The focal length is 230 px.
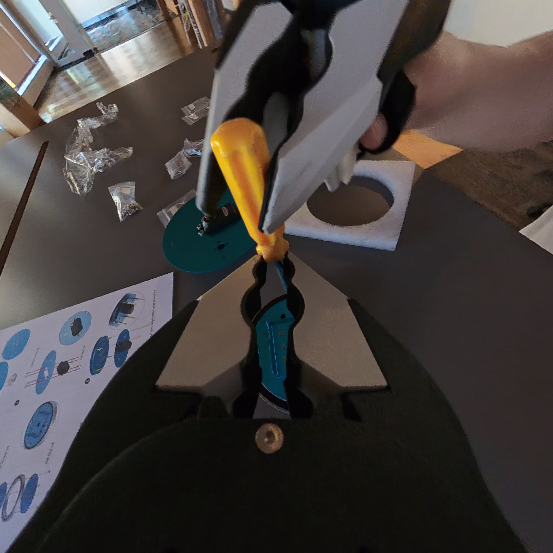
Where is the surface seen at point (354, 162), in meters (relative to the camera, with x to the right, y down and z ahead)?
(0.043, -0.063, 0.127)

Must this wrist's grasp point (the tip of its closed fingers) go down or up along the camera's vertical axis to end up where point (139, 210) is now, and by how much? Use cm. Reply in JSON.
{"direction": "up", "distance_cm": 8.7}

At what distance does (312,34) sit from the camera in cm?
11.5

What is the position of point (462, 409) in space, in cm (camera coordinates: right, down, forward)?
(12.2, 8.7, 15.2)

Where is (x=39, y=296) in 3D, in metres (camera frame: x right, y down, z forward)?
(-0.315, 0.027, 0.308)

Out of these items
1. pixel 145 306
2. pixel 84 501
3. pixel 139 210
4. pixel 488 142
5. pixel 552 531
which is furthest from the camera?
pixel 139 210

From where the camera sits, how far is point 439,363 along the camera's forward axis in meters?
0.167

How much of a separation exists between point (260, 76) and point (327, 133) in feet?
0.162

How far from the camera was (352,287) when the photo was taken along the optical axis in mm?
212

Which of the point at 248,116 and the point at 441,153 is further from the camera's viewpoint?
the point at 441,153

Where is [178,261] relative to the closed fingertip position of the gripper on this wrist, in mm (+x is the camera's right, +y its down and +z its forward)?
(-100, -1, 84)

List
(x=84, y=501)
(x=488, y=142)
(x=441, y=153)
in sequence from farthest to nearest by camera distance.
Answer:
(x=441, y=153), (x=488, y=142), (x=84, y=501)

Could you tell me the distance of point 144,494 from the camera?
0.043 metres

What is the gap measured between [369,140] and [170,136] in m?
0.481

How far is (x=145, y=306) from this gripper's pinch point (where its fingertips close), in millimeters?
185

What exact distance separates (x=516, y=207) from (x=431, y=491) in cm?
214.6

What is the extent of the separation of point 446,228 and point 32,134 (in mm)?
1054

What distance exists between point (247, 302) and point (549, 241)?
0.335m

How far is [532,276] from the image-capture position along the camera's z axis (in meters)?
0.182

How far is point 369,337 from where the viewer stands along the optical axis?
7.9cm

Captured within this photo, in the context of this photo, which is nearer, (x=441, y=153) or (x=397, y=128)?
(x=397, y=128)

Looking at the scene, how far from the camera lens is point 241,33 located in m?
0.105

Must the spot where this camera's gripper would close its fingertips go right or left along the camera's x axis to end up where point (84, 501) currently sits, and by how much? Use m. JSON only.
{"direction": "left", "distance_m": 0.034}

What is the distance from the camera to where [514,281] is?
0.183 metres

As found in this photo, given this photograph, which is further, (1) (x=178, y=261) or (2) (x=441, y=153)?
(2) (x=441, y=153)

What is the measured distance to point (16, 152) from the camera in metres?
0.633
